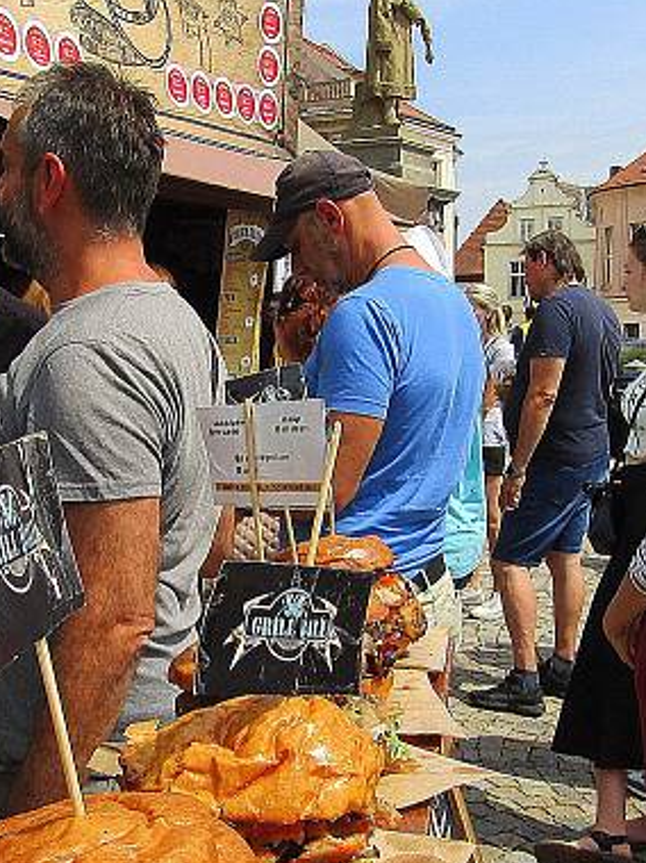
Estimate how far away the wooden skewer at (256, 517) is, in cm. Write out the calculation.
Edge pixels: (252, 402), (251, 558)
Real span ≈ 31.6 cm
Span in pixels = √((252 - 251)² + (558 - 402)²) = 156 px
Focal length ≈ 1260 px
Distance from the camera = focal length · real span / span in pixels = 1260 · 31.6 / 156 = 255.2 cm
